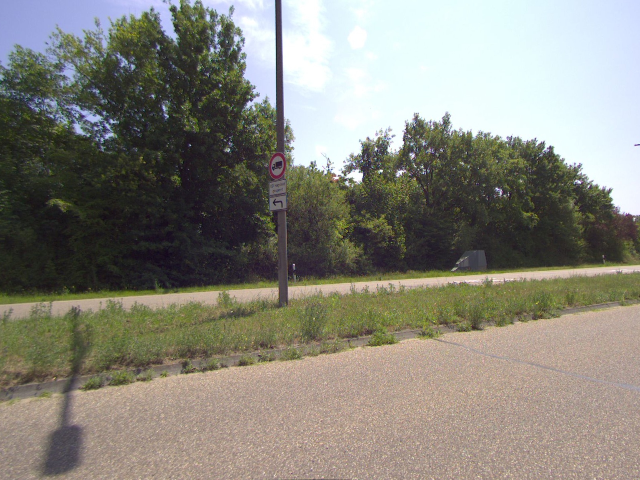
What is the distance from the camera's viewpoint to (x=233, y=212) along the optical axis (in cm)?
2421

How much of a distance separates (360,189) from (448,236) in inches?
313

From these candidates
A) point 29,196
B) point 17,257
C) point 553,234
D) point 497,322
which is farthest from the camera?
point 553,234

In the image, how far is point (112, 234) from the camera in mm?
17913

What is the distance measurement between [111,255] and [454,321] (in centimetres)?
1574

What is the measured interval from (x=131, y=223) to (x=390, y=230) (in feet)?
56.8

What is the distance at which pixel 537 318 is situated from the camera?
8106 mm

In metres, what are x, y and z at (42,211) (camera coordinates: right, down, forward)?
(-12.39, -1.25, 17.52)

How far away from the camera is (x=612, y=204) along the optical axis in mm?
57080

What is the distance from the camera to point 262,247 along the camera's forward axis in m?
22.7

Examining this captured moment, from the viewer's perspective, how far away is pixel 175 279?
18295mm

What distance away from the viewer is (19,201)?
1667cm

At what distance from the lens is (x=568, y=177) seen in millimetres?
41016

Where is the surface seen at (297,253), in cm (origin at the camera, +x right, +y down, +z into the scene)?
(-135, 77, 2360)

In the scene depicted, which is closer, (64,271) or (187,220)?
(64,271)

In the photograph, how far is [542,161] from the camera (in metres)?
42.8

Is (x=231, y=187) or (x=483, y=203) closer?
(x=231, y=187)

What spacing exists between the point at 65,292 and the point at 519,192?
4601cm

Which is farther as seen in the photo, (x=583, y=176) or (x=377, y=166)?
(x=583, y=176)

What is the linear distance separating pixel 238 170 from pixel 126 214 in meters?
8.72

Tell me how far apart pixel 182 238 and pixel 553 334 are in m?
16.5

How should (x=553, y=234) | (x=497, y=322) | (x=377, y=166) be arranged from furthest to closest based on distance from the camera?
1. (x=553, y=234)
2. (x=377, y=166)
3. (x=497, y=322)

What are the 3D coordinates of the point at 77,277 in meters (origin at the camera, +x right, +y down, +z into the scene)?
(-10.21, 1.51, 16.49)
